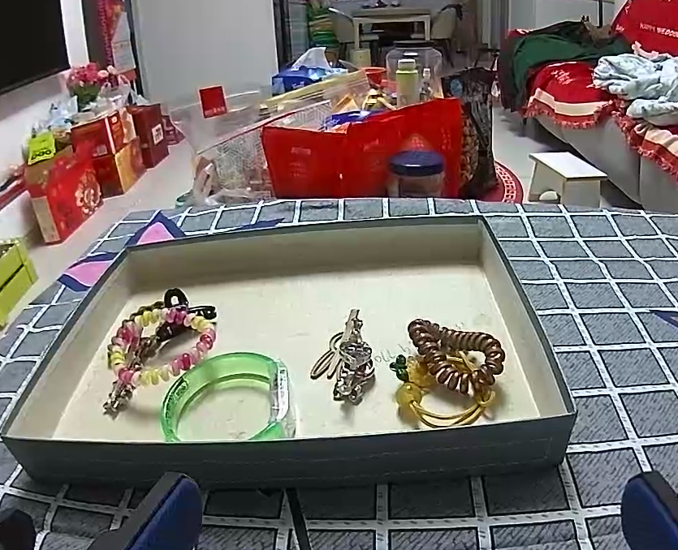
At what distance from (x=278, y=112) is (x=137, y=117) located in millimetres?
1944

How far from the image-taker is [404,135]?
82.4cm

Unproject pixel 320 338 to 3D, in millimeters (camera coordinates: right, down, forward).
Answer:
(-12, 39, 308)

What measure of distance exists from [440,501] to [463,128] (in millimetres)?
748

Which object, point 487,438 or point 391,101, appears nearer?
point 487,438

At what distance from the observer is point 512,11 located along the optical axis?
172.33 inches

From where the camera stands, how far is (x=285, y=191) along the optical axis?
0.845m

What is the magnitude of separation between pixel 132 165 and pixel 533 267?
2.650m

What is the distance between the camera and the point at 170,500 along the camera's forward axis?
0.093 metres

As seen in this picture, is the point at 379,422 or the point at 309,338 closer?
the point at 379,422

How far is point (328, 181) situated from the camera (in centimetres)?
78.8

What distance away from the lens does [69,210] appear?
208.8 centimetres

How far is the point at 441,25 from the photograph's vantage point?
5.332 meters

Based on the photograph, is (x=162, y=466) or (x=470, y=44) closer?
(x=162, y=466)

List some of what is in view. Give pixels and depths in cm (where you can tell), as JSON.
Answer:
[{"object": "shallow grey box", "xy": [294, 460], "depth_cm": 20.3}, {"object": "yellow elastic", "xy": [440, 403], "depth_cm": 24.7}, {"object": "green translucent bangle", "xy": [229, 395]}, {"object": "brown coil hair tie", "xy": [456, 345]}, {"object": "thin black hairpin", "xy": [300, 525], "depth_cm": 19.8}]

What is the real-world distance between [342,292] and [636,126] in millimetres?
1428

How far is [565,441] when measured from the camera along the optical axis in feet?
0.643

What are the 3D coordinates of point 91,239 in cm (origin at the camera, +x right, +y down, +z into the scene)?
(-110.2, -18.1, 202.8)
